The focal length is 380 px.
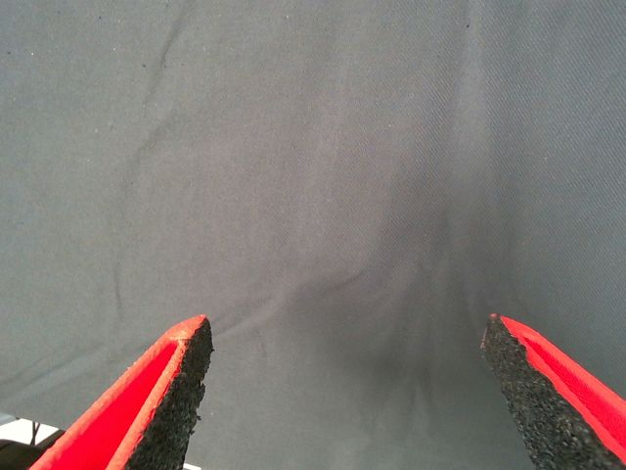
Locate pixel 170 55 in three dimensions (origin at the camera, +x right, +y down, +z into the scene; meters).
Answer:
(-0.062, -0.079, 0.159)

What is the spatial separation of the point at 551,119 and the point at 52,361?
0.266m

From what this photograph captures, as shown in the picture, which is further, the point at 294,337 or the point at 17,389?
the point at 17,389

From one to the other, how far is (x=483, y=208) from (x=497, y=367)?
0.088m

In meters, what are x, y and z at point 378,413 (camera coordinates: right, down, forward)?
(0.031, 0.086, 0.188)

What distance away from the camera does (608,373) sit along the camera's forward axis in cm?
17.3

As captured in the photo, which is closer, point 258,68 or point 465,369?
point 258,68

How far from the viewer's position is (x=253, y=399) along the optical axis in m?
0.192

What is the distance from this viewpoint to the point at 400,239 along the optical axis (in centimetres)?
16.8

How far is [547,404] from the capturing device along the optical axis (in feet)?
0.242

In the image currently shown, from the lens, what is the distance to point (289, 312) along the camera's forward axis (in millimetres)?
180

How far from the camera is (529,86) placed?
15.0cm

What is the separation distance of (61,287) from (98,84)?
0.100m

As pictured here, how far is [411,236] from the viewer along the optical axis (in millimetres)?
167

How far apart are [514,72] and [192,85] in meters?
0.133

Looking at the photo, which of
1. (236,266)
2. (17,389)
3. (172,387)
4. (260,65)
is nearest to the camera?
(172,387)

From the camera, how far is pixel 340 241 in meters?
0.171

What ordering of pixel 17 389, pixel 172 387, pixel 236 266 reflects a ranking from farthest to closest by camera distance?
pixel 17 389
pixel 236 266
pixel 172 387

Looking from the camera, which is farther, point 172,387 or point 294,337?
point 294,337

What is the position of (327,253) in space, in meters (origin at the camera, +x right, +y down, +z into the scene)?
(0.005, 0.005, 0.172)

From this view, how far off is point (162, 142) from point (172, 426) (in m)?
0.131

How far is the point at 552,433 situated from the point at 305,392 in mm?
133

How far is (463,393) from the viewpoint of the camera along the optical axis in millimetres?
181
